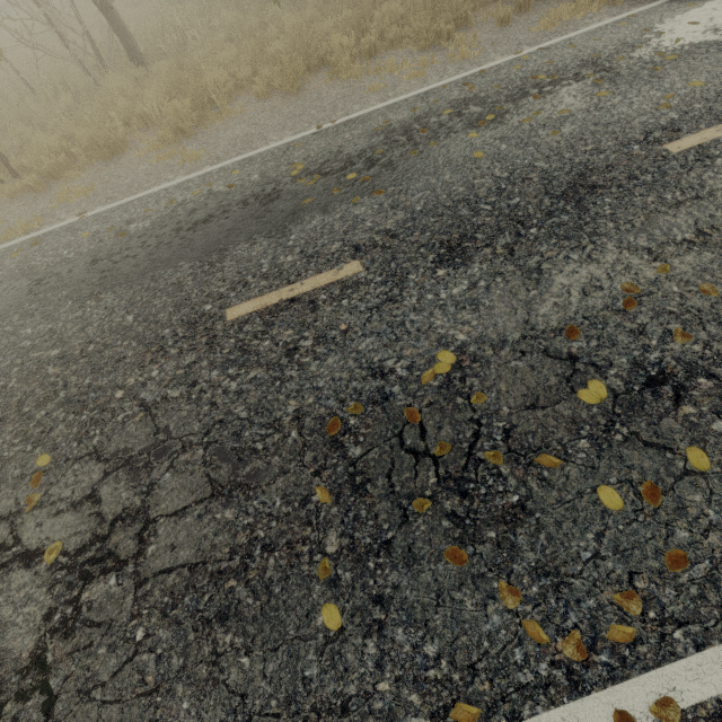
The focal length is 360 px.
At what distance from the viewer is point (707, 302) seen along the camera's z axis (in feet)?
9.29

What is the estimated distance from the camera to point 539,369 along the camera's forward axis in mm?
2809

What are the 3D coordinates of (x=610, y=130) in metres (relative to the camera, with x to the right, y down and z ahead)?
(2.91, -2.69, 4.21)

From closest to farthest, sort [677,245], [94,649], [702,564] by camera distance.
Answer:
[702,564]
[94,649]
[677,245]

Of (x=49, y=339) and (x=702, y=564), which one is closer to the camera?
(x=702, y=564)

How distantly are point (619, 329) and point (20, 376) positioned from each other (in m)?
5.84

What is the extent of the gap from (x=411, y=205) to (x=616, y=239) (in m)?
2.08

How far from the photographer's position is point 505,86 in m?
5.38

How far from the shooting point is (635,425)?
8.13ft

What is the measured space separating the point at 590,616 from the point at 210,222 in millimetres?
5498

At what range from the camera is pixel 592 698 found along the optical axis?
1871 millimetres

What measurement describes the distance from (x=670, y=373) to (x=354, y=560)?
259cm

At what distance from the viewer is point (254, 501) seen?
270 cm

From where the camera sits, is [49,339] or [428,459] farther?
[49,339]

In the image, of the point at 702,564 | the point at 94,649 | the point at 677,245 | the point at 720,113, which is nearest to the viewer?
the point at 702,564

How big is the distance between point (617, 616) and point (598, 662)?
261mm

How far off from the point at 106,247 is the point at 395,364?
4.68 m

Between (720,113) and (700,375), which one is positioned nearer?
(700,375)

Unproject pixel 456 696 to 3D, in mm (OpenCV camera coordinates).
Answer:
(519, 1829, 1967)

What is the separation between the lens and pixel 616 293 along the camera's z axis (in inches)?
119

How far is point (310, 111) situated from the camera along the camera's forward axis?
678cm

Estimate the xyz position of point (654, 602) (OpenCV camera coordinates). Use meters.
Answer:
(1.64, 1.35, 2.01)

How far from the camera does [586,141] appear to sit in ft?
13.7
